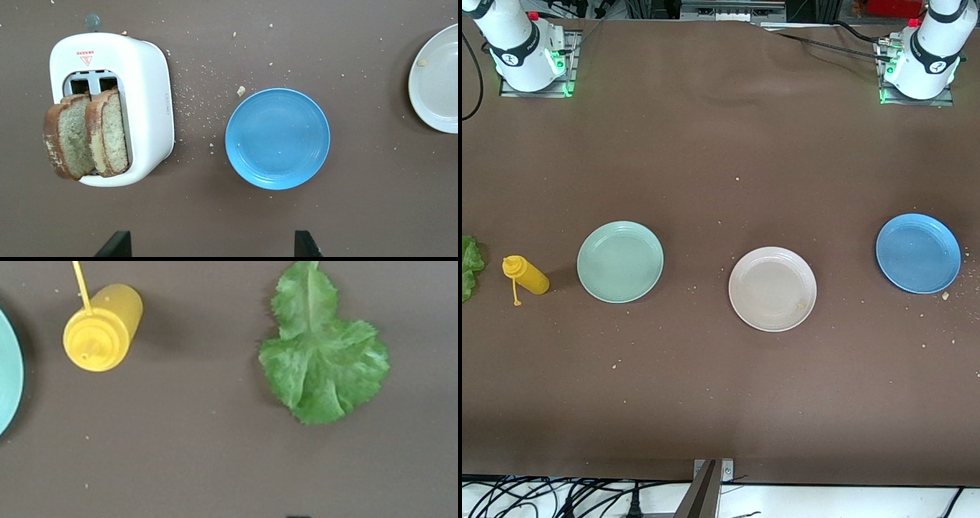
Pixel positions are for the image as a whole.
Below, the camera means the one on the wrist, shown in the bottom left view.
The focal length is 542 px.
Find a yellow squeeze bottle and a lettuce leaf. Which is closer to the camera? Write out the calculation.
Yellow squeeze bottle: pixel (101, 330), depth ≈ 37.6 cm
Lettuce leaf: pixel (321, 345), depth ≈ 51.8 cm
Depths: 37.6 < 51.8
Closer to the camera: yellow squeeze bottle
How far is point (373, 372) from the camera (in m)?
0.525
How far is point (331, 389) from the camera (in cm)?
52.8
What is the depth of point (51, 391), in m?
0.549
